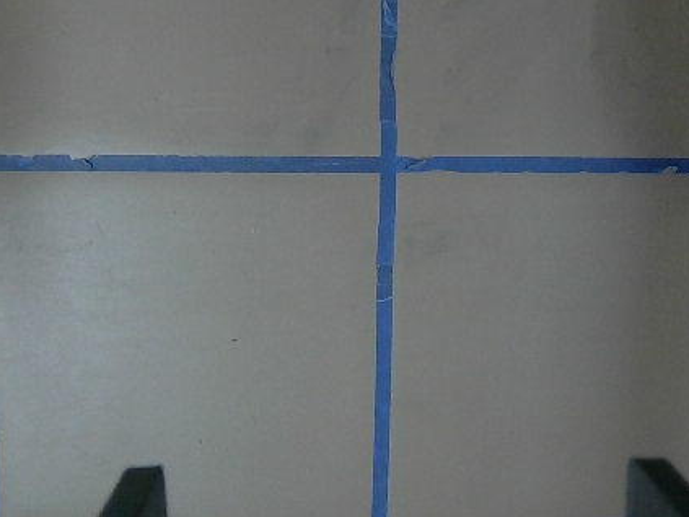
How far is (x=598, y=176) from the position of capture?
469mm

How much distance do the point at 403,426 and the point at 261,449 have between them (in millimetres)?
91

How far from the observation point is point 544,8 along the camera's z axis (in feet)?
1.466

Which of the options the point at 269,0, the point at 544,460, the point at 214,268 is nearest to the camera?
the point at 269,0

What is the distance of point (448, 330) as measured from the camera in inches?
18.94

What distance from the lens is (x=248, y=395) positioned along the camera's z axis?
48.0 cm

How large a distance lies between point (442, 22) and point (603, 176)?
0.139 meters

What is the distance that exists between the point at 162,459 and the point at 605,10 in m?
0.388

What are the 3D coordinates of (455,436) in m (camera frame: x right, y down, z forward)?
(0.071, 0.113, 0.495)

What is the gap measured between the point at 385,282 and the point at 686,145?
0.674 feet

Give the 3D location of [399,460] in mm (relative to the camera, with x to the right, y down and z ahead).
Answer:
(35, 129, 495)

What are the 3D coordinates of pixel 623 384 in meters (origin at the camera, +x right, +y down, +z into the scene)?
(0.179, 0.080, 0.497)

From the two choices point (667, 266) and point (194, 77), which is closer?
point (194, 77)

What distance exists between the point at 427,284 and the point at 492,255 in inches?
1.75

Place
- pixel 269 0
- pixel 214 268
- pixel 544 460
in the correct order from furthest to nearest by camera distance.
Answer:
1. pixel 544 460
2. pixel 214 268
3. pixel 269 0

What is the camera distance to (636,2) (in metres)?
0.450

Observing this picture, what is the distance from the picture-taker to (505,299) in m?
0.480

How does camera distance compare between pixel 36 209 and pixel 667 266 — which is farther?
pixel 667 266

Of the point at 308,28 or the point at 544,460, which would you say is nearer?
the point at 308,28

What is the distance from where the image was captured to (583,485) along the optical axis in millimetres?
508

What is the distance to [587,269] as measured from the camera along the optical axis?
48.0 centimetres

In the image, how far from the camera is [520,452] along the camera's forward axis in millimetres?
500

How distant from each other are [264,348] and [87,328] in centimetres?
10.9
